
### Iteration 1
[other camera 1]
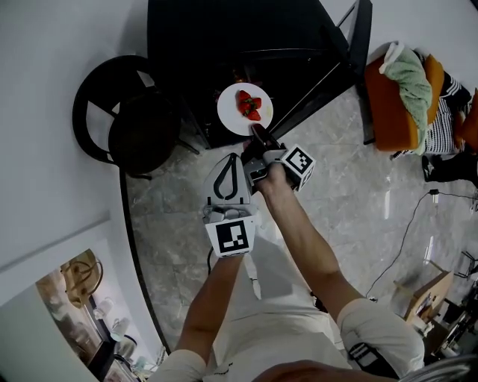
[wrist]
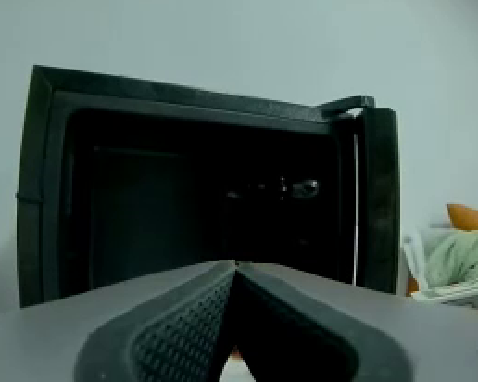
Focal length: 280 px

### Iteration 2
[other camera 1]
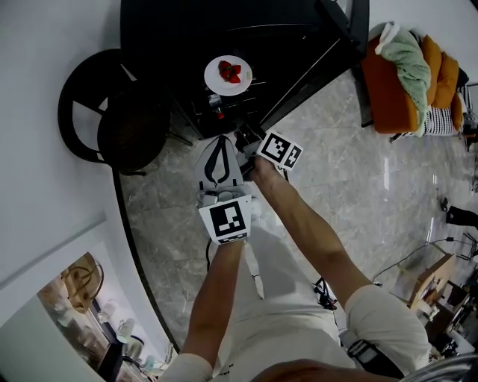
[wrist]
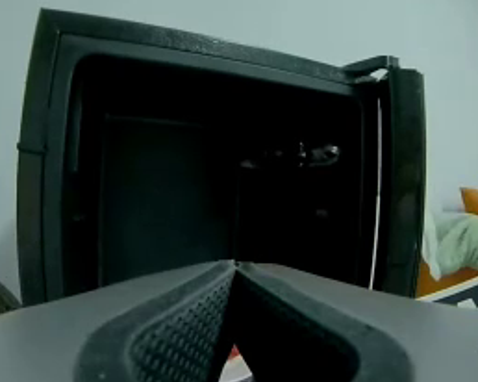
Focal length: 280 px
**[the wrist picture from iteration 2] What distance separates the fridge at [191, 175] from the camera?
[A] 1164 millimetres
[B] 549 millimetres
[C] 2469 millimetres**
[B]

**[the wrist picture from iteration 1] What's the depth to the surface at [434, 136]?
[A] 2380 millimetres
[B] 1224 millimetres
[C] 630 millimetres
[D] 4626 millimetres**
[B]

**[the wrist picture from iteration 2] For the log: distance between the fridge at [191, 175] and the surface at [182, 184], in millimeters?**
26 millimetres

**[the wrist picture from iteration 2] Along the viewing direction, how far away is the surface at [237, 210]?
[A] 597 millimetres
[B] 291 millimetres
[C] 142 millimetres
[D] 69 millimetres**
[A]

